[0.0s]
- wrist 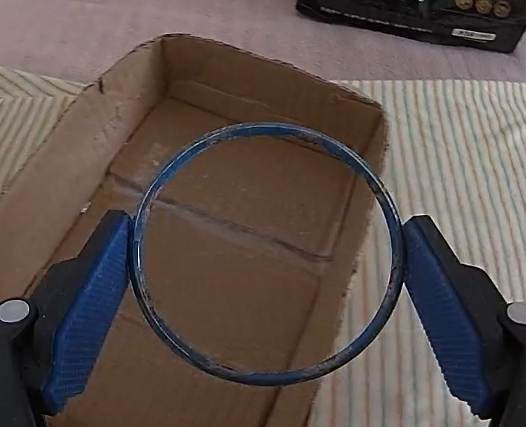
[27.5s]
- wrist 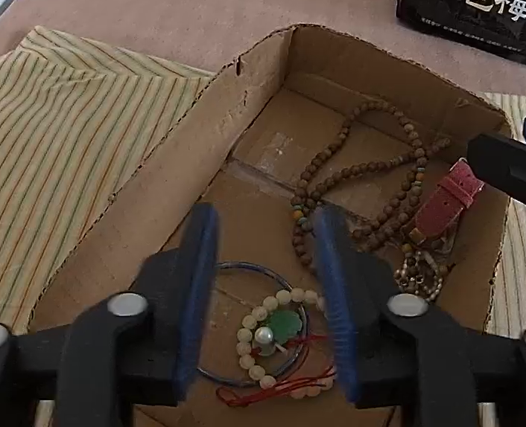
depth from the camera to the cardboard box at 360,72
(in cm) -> About 29.5 centimetres
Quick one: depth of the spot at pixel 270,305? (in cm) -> About 24.1 centimetres
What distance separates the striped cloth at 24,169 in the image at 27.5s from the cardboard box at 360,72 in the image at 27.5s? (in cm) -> About 23.5 centimetres
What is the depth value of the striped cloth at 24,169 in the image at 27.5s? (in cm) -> About 27.4 centimetres
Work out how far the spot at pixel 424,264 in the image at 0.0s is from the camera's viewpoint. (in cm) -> About 9.5 centimetres
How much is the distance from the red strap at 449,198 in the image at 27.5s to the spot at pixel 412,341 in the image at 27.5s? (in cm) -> About 17.4 centimetres
